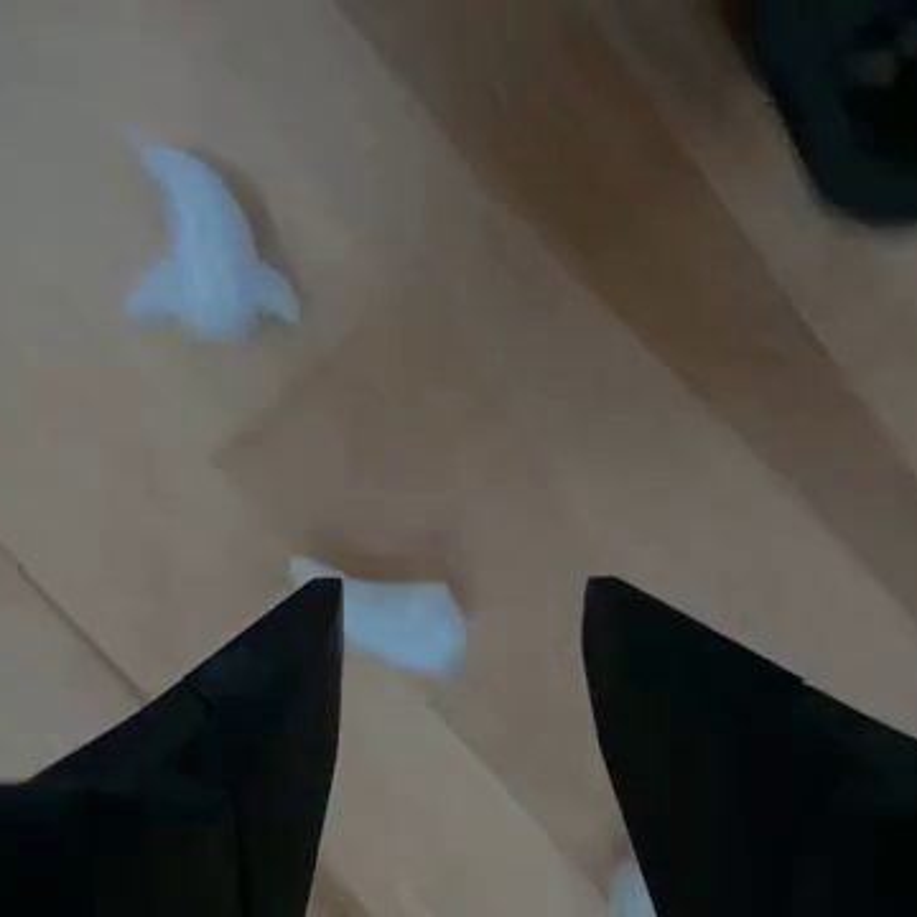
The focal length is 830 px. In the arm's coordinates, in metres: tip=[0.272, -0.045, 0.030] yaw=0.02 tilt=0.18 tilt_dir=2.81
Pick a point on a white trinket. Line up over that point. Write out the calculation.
White trinket: pixel (390, 620)
Spot straight below the gripper: (492, 512)
Gap right in the image ≈ -0.017 m
Gap up in the image ≈ -0.022 m
Image right, in the arm's axes = (cos(yaw), sin(yaw)) = (cos(0.02), sin(0.02)) = (1.000, 0.020)
Image up, in the arm's axes = (-sin(yaw), cos(yaw)) = (-0.020, 1.000)
Move = gap right × image right + gap up × image up = -0.017 × (1.000, 0.020) + (-0.022) × (-0.020, 1.000) = (-0.017, -0.022) m
Target = tip + move = (0.272, -0.045) + (-0.017, -0.022) = (0.255, -0.067) m
Length of the move = √((-0.017)² + (-0.022)²) = 0.028 m
Lined up before moving (within 0.02 m)? 0.028 ≥ 0.02, so no
